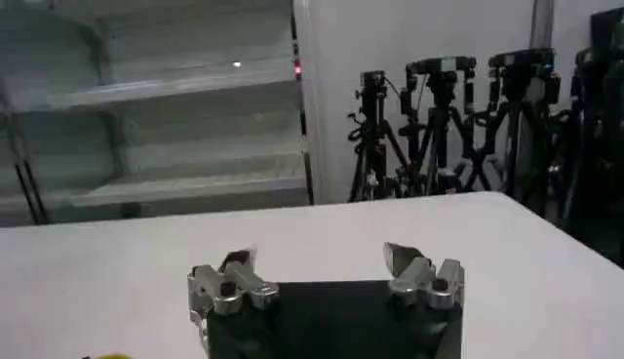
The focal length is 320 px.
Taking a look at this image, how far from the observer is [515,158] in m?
1.148

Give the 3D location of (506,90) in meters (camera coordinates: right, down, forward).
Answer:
(0.709, -0.355, 1.191)

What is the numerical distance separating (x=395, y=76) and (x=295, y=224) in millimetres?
1198

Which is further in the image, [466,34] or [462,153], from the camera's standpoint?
[466,34]

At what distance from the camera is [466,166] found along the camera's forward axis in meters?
1.343

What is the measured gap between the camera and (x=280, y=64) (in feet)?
4.580

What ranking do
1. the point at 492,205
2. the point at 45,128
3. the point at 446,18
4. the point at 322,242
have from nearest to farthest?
the point at 322,242 < the point at 492,205 < the point at 45,128 < the point at 446,18

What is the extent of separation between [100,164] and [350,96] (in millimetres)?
1170

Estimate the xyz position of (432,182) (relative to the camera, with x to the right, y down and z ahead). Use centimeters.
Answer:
(43.9, -1.1, 121.6)

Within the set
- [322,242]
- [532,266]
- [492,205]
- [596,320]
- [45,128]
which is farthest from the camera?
[45,128]

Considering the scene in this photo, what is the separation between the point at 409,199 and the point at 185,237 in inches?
17.33

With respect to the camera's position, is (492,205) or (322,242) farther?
(492,205)

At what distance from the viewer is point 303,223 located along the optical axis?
0.597 meters

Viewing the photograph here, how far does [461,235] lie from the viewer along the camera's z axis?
0.496 metres

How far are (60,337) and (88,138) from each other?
1240 mm

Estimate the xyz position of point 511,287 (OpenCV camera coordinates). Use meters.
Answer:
(0.224, 0.116, 0.367)

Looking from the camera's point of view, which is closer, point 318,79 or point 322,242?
point 322,242

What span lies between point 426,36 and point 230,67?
918 mm

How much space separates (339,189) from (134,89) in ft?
3.276

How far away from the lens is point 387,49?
1.520 meters

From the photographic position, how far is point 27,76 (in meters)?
1.104

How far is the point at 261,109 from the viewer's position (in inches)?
56.86

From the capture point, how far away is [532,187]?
1.135 metres
